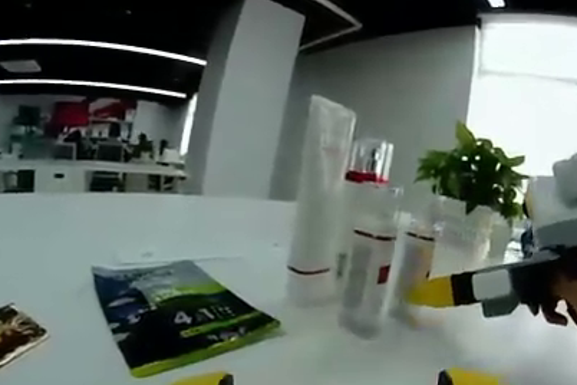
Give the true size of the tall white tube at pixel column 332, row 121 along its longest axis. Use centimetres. 18.2 cm
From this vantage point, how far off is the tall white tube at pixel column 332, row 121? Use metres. 0.249 m
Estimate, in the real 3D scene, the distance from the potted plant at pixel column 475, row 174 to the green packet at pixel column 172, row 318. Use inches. 33.6 in
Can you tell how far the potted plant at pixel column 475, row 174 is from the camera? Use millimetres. 809 mm
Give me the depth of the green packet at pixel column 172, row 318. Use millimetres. 199 mm
